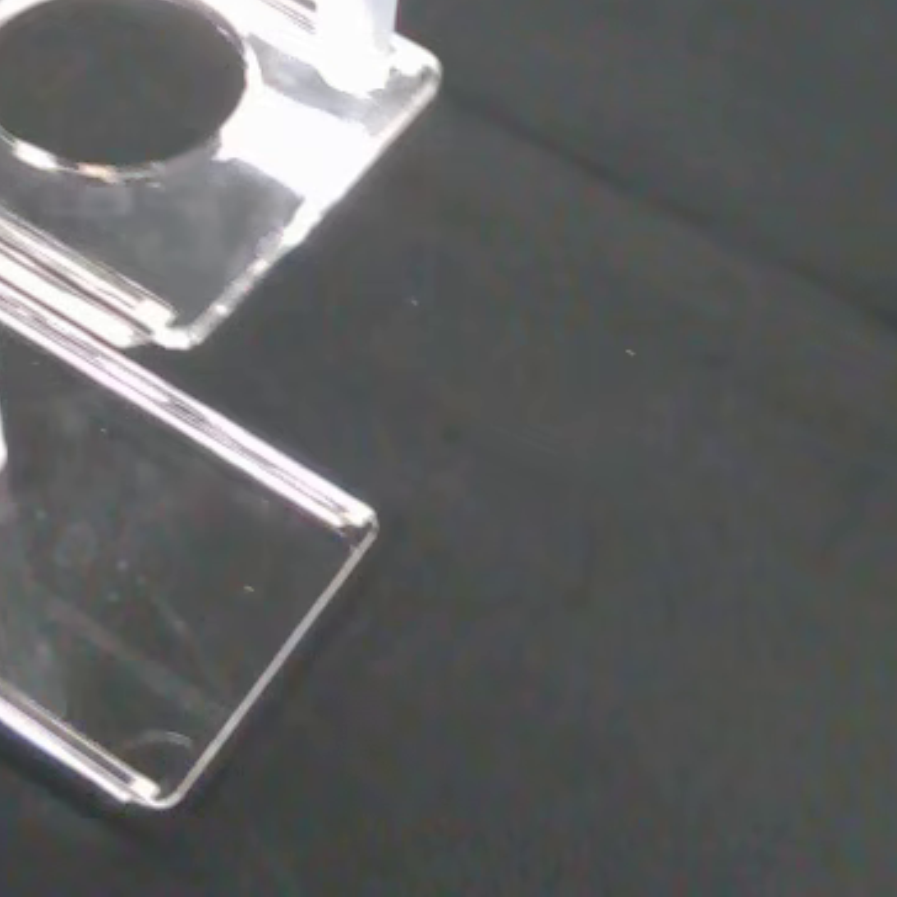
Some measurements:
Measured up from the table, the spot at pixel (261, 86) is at 7.4 inches.
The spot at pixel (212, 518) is 0.0 inches above the table.
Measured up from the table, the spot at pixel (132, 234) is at 7.3 inches.
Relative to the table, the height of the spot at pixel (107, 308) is 7.2 inches.
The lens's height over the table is 14.6 inches.
